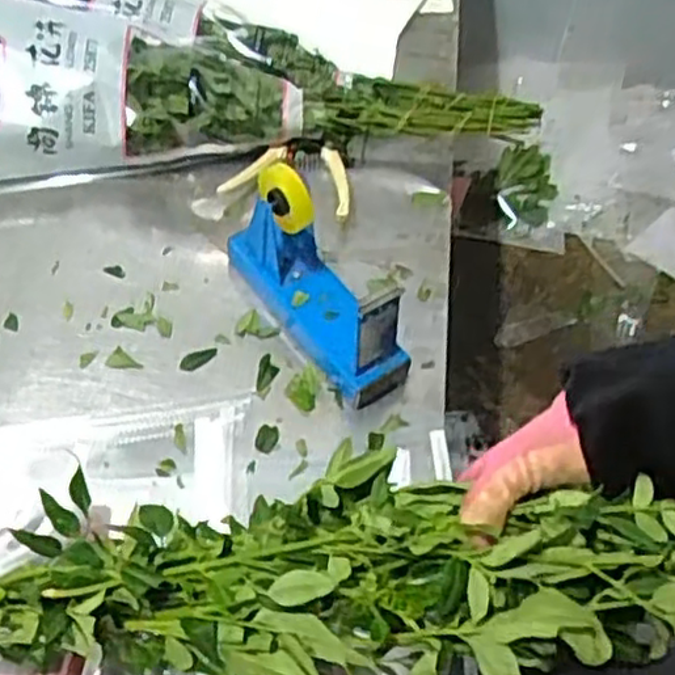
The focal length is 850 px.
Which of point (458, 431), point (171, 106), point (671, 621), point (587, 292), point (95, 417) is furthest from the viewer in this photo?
point (587, 292)

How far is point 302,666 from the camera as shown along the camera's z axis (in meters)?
0.477

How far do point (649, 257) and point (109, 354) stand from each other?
4.767 feet

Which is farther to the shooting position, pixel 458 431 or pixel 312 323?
pixel 458 431

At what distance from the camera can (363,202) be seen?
89.0 centimetres

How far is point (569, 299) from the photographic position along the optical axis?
5.964 ft

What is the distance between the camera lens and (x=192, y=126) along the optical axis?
0.871 meters

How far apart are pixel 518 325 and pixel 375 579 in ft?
4.427

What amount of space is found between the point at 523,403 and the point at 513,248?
338 millimetres

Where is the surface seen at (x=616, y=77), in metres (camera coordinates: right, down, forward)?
(0.619, -0.580, 1.995)

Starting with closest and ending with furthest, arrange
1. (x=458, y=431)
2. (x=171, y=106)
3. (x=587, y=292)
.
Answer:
(x=171, y=106)
(x=458, y=431)
(x=587, y=292)

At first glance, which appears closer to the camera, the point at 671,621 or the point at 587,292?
the point at 671,621

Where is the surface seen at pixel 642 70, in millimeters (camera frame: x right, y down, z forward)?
(686, -605, 2025)

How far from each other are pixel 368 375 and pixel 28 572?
0.328 m

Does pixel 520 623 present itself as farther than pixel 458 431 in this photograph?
No

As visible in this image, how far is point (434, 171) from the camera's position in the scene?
945mm

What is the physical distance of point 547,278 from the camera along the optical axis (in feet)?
6.080

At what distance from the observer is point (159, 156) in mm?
889

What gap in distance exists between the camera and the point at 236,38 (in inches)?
36.64

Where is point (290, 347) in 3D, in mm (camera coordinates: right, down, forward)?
(-45, 10, 786)

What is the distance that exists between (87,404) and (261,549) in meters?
0.311

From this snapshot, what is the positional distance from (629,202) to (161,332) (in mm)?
1429

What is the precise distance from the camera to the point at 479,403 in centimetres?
179.2
